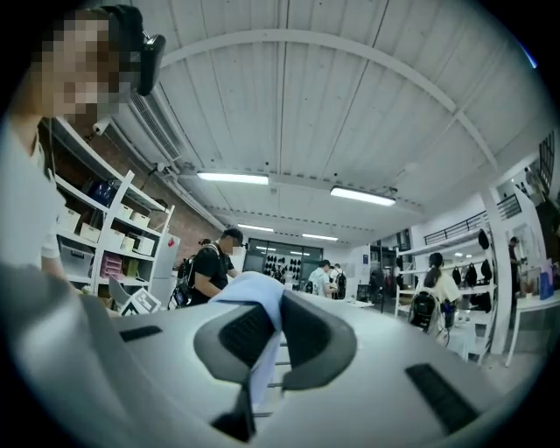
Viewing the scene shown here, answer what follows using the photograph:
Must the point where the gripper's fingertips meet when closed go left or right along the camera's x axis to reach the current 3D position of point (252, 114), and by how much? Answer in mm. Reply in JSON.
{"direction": "left", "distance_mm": 350}

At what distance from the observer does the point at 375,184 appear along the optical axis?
2.065m

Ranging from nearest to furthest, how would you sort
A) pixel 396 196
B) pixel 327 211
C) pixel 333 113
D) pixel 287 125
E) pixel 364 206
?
pixel 333 113
pixel 287 125
pixel 396 196
pixel 364 206
pixel 327 211

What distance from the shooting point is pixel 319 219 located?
3.896m

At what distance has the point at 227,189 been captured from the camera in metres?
2.986

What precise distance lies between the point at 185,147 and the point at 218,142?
635mm

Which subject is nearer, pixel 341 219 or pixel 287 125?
pixel 287 125

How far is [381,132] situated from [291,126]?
1.137 m

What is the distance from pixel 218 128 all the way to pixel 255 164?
836mm

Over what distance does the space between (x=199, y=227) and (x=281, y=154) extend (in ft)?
11.884

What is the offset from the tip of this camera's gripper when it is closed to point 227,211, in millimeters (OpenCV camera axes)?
(-1804, -551, 4095)

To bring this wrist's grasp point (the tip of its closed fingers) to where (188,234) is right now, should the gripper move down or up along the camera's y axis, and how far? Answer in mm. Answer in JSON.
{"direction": "down", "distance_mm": 208}

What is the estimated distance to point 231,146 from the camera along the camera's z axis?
179.2cm

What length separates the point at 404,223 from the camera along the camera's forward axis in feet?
9.229

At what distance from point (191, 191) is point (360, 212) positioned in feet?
15.159

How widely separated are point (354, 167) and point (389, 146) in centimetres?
61.9

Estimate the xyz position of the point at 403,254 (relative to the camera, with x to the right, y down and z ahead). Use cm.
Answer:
(276.1, 63.6, 231.9)

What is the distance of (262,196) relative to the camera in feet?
10.203

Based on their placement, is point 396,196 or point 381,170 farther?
point 396,196

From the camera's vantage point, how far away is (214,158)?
80.66 inches

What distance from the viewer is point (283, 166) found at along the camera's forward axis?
2.109 metres

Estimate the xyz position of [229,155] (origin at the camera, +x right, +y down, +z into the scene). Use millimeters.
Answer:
(-877, -1189, 1964)

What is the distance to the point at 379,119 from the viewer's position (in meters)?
1.046

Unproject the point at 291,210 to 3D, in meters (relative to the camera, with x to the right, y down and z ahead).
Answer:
(0.271, -0.436, 3.614)

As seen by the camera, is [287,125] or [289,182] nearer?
[287,125]

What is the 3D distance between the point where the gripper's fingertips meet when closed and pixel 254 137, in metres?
2.032

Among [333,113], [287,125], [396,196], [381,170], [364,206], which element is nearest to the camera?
[333,113]
